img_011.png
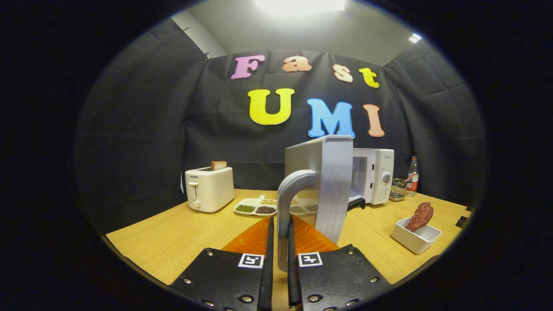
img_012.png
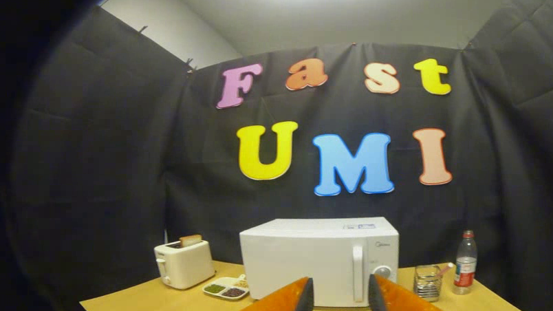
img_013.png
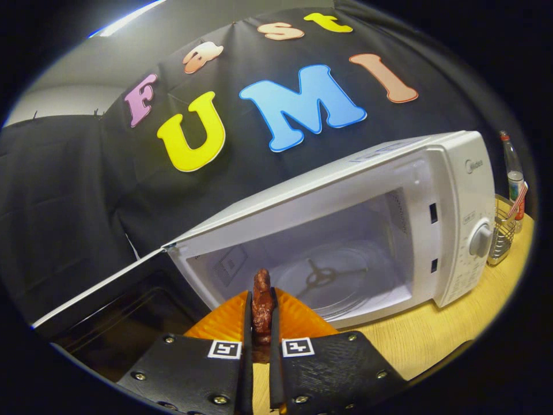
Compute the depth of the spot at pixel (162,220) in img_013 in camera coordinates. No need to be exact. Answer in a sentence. Relative to the camera, the spot at pixel (162,220) in img_013 sits at a depth of 27 inches.
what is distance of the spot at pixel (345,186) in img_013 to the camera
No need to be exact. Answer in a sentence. The camera sees the spot at pixel (345,186) in img_013 at a depth of 5 inches.
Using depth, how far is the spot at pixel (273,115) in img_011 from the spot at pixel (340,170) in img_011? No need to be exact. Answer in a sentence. A straight line from the spot at pixel (273,115) in img_011 to the spot at pixel (340,170) in img_011 would be 32 inches long.
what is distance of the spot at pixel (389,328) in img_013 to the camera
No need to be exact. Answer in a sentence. The spot at pixel (389,328) in img_013 lies at roughly 6 inches from the camera.
